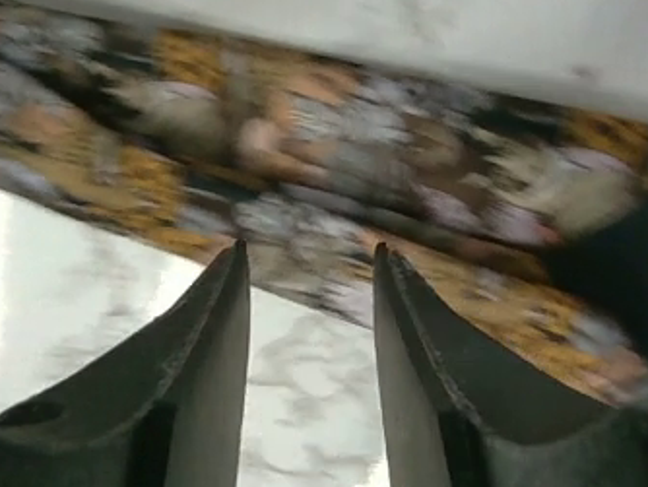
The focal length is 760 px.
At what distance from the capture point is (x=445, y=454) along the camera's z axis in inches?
2.96

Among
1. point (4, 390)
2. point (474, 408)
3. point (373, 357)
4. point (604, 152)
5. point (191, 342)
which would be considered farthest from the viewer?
point (4, 390)

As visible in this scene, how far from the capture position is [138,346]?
0.324ft

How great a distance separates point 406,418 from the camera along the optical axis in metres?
0.105

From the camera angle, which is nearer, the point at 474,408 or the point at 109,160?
the point at 474,408

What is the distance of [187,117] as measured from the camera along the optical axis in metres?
0.204

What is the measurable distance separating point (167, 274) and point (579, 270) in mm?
121

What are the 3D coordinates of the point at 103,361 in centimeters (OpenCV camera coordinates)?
(-2.7, 1.4, 9.5)

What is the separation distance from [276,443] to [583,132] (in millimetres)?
146

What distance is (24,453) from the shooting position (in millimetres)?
43

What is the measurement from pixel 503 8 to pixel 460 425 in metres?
0.120

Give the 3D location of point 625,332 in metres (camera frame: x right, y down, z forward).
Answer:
(0.073, 0.021, 0.187)

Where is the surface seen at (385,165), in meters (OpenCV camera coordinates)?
(0.016, -0.020, 0.193)

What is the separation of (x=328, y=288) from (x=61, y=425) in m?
0.142

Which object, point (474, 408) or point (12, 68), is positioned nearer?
point (474, 408)

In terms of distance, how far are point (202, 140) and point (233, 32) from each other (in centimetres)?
3.3

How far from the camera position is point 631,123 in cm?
16.9

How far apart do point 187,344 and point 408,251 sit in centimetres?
10.0

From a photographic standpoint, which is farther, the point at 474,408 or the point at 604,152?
the point at 604,152

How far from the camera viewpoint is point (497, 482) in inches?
2.12

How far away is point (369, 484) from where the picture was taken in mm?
254

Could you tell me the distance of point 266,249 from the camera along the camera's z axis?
0.208 m

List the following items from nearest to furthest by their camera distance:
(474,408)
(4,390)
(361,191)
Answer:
(474,408)
(361,191)
(4,390)
